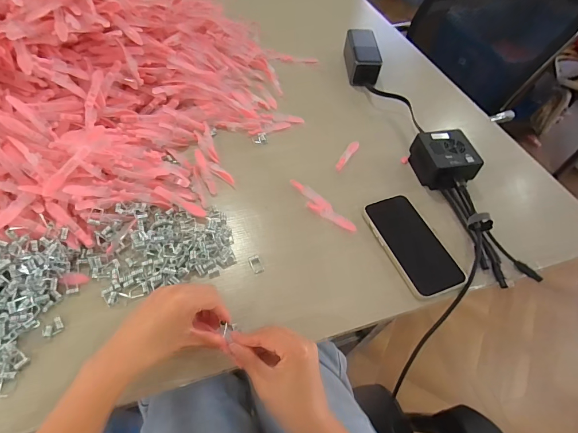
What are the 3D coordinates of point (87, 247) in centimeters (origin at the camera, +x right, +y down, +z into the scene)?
(-25.3, 3.8, 39.8)

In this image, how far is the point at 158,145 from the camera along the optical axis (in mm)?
501

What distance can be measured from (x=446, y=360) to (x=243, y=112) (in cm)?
98.0

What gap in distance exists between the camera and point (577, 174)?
155.0 centimetres

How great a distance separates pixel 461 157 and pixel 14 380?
60.5 centimetres

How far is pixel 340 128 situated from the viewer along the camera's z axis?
57.6 centimetres

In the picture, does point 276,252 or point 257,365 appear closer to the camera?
point 257,365

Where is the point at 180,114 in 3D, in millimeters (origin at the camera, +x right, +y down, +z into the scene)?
(-180, -170, 534)

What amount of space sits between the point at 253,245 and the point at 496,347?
3.587 feet

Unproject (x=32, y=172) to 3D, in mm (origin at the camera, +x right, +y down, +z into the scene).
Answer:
(-324, -56, 396)

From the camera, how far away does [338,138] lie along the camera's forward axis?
561 mm

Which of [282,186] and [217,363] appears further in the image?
[282,186]

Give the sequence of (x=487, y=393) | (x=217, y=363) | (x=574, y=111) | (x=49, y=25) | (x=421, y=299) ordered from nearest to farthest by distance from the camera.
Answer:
(x=217, y=363) < (x=421, y=299) < (x=49, y=25) < (x=487, y=393) < (x=574, y=111)

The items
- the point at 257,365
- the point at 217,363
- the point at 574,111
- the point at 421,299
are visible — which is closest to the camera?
the point at 257,365

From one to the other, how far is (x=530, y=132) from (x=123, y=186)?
187.4 cm

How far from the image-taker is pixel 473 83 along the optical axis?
150.8cm

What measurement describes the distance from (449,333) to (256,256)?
3.040ft

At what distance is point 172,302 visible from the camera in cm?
30.6

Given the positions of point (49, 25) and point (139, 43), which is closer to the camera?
point (49, 25)

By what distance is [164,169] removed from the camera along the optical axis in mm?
470

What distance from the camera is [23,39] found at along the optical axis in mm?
421

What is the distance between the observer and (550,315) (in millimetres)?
1186

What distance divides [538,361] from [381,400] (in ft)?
2.82
